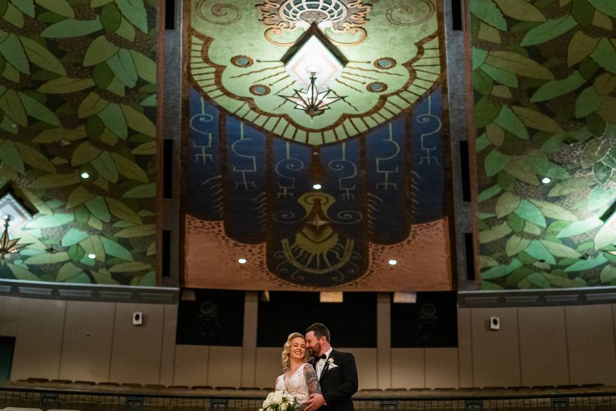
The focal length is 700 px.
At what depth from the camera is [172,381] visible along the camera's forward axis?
13109 mm

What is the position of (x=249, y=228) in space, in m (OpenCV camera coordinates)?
(-1.05, 0.41, 12.49)

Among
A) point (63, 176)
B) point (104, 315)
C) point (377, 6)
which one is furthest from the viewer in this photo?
point (104, 315)

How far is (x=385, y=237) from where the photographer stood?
41.2ft

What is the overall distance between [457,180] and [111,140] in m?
5.65

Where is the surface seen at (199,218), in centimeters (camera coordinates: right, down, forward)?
(-192, 22, 1228)

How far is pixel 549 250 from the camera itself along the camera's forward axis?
12.4 meters

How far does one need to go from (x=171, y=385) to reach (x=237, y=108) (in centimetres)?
552

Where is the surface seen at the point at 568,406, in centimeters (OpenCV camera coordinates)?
(348, 269, 931)

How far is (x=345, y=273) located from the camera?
13.0m

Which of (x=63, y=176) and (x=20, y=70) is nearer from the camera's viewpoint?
(x=20, y=70)

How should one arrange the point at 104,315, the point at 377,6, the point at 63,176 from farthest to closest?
the point at 104,315
the point at 63,176
the point at 377,6

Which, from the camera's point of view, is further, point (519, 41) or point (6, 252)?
point (6, 252)

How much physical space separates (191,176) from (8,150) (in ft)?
9.38

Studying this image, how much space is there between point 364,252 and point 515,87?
13.8 feet

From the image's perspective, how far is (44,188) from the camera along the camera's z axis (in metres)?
11.5

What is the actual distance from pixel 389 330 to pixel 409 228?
2271 millimetres

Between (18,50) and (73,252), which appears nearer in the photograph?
(18,50)

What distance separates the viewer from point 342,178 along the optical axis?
11.9m

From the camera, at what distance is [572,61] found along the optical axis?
31.3 ft

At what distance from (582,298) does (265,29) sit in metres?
7.88

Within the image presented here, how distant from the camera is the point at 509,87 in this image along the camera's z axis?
10.1m

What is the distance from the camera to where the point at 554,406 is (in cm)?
959
